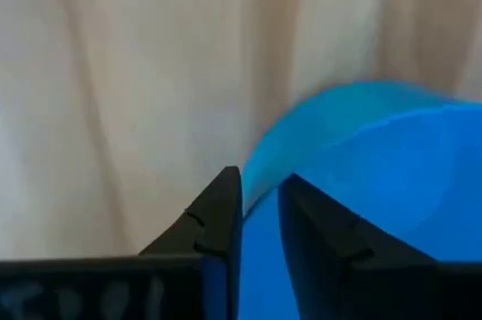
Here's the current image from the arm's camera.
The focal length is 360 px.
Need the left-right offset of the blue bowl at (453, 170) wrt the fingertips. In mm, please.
right 75
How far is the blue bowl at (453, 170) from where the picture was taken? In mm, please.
139
